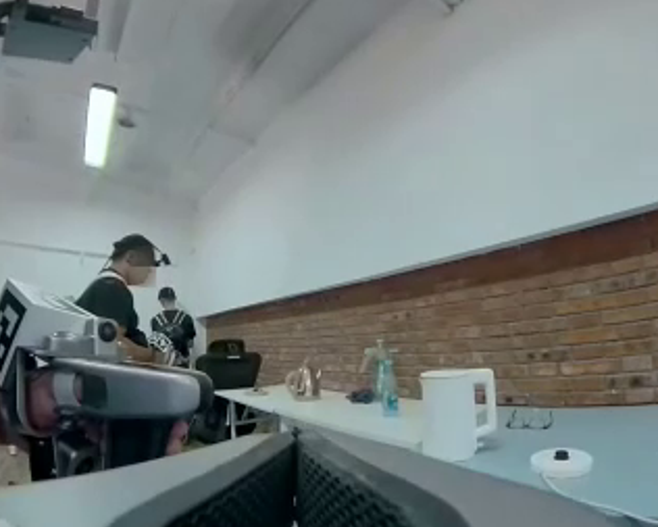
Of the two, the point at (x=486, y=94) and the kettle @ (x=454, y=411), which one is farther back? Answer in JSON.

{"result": "point at (x=486, y=94)"}

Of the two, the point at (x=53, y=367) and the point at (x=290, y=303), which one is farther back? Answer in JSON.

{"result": "point at (x=290, y=303)"}

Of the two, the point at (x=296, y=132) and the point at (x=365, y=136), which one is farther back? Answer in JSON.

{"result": "point at (x=296, y=132)"}

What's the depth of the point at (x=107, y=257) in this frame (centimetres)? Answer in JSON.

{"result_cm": 316}

